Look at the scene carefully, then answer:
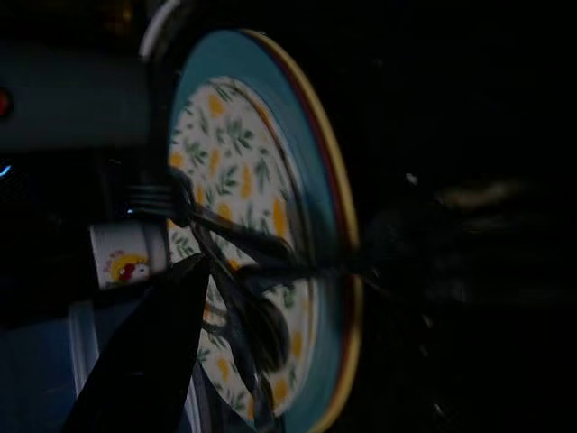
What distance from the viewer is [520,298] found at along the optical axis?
100 millimetres

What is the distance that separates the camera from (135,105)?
41.8cm

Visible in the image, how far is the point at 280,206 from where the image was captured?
5.61 inches

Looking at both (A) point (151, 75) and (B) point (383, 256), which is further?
(A) point (151, 75)

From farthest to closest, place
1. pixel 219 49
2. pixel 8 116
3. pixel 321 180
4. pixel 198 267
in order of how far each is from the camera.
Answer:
pixel 8 116 > pixel 219 49 > pixel 321 180 > pixel 198 267

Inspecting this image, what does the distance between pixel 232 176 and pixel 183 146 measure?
0.227ft

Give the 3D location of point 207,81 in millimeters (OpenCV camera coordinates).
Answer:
(-43, -69, 189)

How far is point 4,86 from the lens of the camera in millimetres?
359

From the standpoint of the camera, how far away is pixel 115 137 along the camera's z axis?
0.437m

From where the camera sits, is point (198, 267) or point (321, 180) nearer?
point (198, 267)

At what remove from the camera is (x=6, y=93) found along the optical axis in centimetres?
36.1

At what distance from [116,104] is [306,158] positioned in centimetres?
35.6

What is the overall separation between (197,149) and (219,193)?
42mm

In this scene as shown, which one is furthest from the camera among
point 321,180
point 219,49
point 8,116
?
point 8,116

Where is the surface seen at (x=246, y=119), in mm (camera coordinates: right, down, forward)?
(-20, -42, 160)

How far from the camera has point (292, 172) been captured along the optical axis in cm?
13.1

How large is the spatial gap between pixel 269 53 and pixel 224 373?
20.3 cm

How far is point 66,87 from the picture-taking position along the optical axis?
38.0 centimetres

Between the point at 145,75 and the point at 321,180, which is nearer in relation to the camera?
the point at 321,180

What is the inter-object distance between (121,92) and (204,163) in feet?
0.829

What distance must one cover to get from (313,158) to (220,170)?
9.0cm

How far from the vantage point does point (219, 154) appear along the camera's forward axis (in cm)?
19.9

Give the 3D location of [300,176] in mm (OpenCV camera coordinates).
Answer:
(3, -14, 129)
